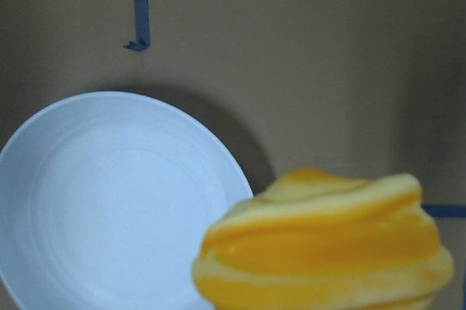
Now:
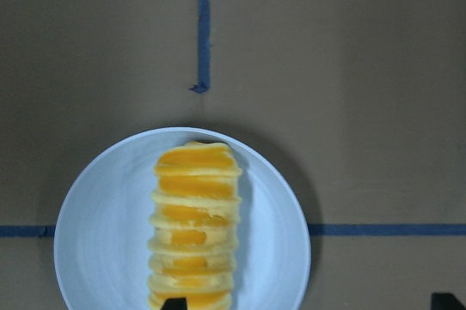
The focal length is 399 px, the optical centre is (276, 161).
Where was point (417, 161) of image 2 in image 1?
[385, 133]
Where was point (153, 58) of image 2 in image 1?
[85, 11]
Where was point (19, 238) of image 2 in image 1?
out of view
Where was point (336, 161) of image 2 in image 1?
[293, 132]
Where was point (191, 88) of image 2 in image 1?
[127, 46]
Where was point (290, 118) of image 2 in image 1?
[241, 81]
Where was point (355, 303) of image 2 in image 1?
hidden
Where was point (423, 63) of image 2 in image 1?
[395, 18]
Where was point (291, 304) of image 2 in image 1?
hidden
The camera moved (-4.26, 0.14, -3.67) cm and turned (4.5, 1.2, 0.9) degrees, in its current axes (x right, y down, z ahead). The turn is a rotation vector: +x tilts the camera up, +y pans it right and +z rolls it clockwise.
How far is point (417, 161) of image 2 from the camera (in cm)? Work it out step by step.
Same point in image 1: (385, 133)
Lens distortion: small
Corrected for the turn = (385, 133) rotated by (-4.5, -1.2, -0.9) degrees = (376, 163)
Parallax in x = 376 - 417 = -41 px
Pixels from centre = 376 - 276 = 100 px
Depth = (focal length × move right - pixels from centre × move ahead) / parallax = (399 × (-4.26) - 100 × (-3.67)) / (-41) = (-1699.74 - (-367)) / (-41) = -1332.74 / (-41) = 32.5 cm
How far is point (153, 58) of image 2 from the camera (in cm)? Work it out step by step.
Same point in image 1: (85, 11)
Lens distortion: small
Corrected for the turn = (85, 11) rotated by (-4.5, -1.2, -0.9) degrees = (78, 47)
Parallax in x = 78 - 153 = -75 px
Pixels from centre = 78 - 276 = -198 px
Depth = (focal length × move right - pixels from centre × move ahead) / parallax = (399 × (-4.26) - (-198) × (-3.67)) / (-75) = (-1699.74 - 726.66) / (-75) = -2426.4 / (-75) = 32.4 cm
